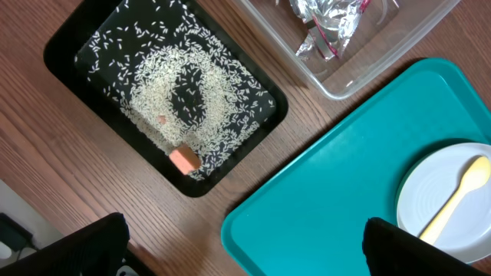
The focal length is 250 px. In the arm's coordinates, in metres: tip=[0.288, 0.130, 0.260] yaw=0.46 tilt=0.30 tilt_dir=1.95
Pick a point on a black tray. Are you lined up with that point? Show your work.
Black tray: at (75, 31)
Where the gripper would land: (241, 134)
Offset right in the picture ≈ -0.209 m
Offset up in the picture ≈ 0.132 m
Picture right, in the arm's axes = (cos(yaw), sin(yaw)) = (cos(0.46), sin(0.46)) = (0.896, 0.444)
Picture up, in the arm's axes = (-sin(yaw), cos(yaw)) = (-0.444, 0.896)
Move = offset right × picture right + offset up × picture up = -0.209 × (0.896, 0.444) + 0.132 × (-0.444, 0.896) = (-0.246, 0.025) m
Goal = tip + move = (0.288, 0.130) + (-0.246, 0.025) = (0.042, 0.155) m
Length of the move = √((-0.246)² + 0.025²) = 0.247 m
Lined up (within 0.02 m)? 0.247 ≥ 0.02, so no
